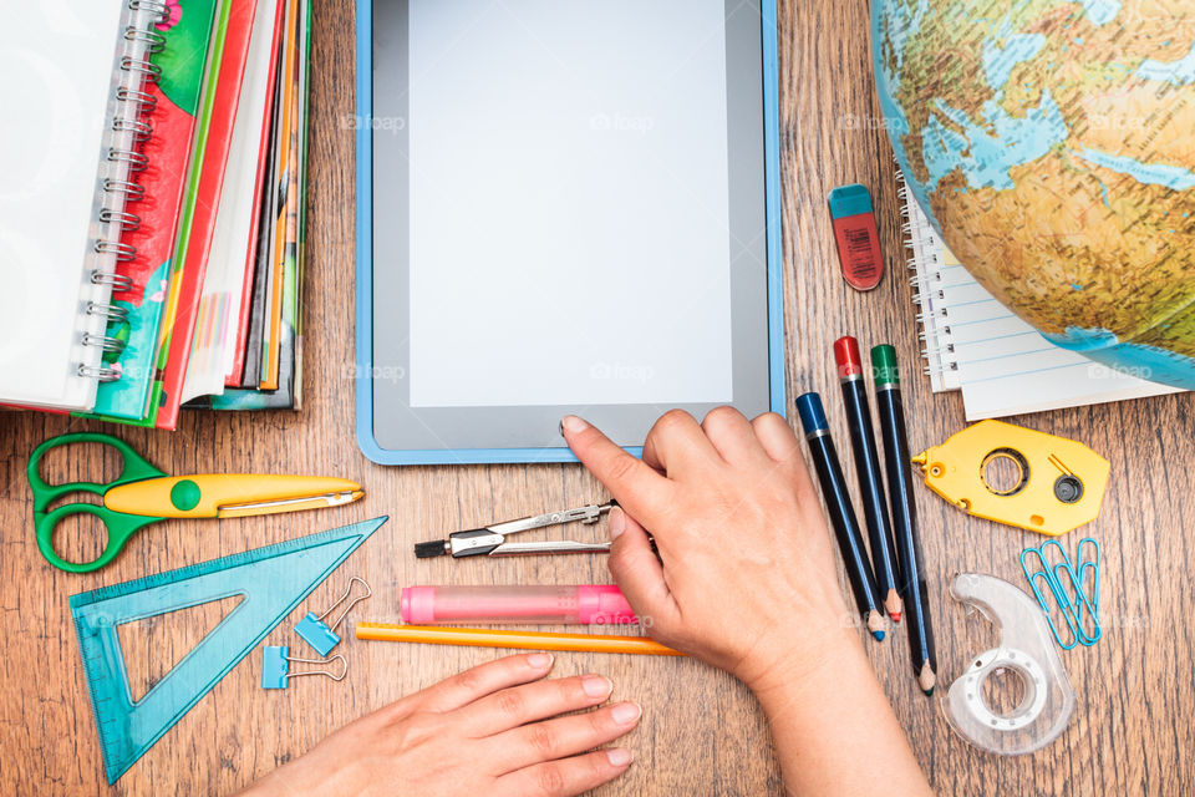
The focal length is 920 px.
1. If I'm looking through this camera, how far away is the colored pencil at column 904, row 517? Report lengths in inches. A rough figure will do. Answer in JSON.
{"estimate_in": 17}
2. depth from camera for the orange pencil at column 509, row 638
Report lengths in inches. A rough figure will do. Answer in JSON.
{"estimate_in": 17}
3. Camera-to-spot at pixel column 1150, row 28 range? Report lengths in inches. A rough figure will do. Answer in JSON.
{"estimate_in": 11}
